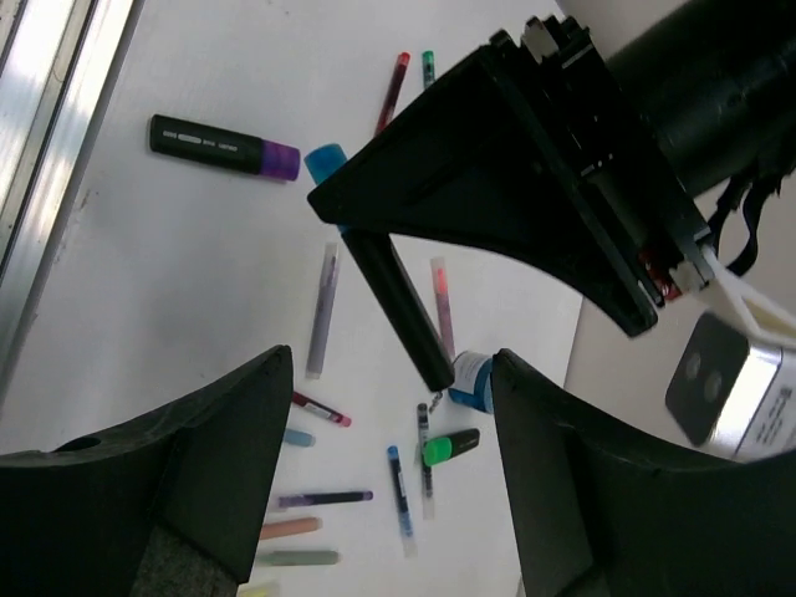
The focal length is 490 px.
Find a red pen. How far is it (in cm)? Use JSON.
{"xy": [399, 74], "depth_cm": 45.4}
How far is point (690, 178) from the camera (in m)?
0.149
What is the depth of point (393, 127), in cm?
15.7
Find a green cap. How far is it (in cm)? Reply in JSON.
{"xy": [438, 450], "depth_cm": 52.7}
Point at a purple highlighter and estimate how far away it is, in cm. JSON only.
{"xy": [194, 142], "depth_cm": 32.0}
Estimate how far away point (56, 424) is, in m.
0.291
